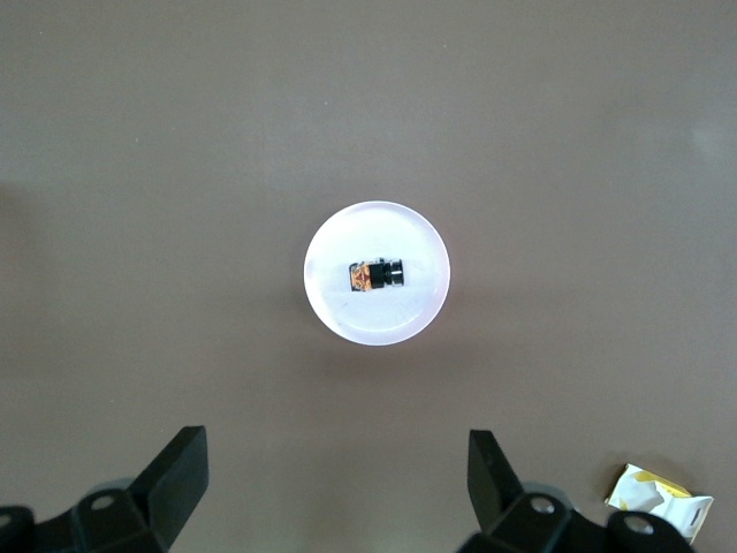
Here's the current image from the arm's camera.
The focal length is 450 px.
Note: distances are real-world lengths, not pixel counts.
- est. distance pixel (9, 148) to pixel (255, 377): 42.2 cm
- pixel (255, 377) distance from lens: 60.4 cm
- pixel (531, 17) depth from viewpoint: 53.7 cm
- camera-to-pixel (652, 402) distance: 61.6 cm
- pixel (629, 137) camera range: 56.0 cm
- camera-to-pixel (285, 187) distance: 56.5 cm
